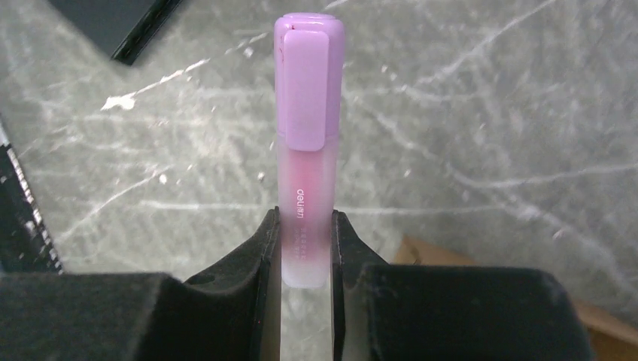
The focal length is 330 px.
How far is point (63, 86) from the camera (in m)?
0.31
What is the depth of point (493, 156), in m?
0.28
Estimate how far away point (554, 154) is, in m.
0.28
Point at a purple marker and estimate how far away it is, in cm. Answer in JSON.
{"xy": [308, 33], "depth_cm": 10.2}
